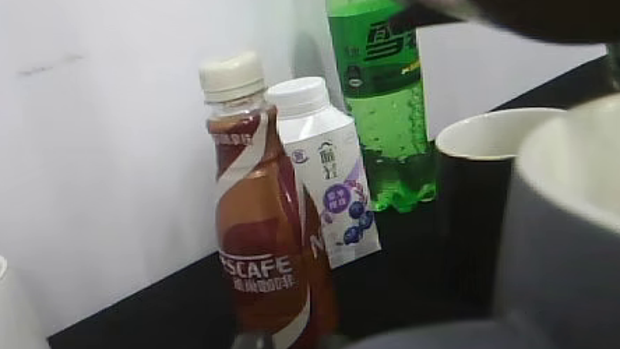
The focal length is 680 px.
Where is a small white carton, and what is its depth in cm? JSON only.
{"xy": [326, 175], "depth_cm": 42.9}
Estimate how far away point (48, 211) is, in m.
0.43
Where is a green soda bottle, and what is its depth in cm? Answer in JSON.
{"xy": [374, 84], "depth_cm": 47.5}
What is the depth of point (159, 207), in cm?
48.0
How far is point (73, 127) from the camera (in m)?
0.44
